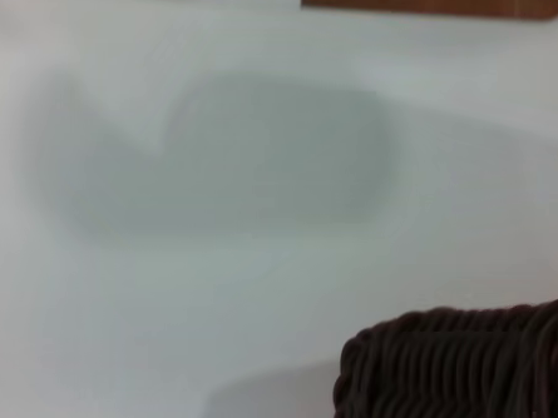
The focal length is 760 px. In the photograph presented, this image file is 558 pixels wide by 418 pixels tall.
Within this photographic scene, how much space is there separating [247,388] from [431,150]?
0.16m

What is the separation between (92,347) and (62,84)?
0.12 m

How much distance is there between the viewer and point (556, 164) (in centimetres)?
42.6

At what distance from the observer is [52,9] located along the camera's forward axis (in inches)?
13.49

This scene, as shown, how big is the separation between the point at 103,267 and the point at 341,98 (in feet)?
0.47

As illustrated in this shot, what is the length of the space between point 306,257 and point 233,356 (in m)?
0.06

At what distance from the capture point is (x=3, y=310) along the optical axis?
33.2cm

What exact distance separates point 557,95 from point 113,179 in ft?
0.82

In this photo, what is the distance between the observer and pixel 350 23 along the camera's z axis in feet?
1.27

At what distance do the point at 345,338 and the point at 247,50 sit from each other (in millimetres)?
151

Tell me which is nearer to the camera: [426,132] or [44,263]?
[44,263]

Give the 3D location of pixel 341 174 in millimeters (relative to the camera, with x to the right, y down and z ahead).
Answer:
(32, -18, 385)

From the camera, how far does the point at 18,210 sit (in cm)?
33.5

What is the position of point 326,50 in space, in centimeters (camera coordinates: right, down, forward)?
(2.4, -8.0, 38.4)

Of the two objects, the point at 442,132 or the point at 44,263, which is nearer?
the point at 44,263

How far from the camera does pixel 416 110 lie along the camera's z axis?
39.9 centimetres

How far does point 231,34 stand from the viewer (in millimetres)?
369

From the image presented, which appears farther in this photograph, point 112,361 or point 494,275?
point 494,275

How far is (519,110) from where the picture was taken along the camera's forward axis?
1.377 feet

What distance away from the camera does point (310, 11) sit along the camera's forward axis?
1.251 ft

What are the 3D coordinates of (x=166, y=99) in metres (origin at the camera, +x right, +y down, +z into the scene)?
(-0.052, -0.051, 0.357)
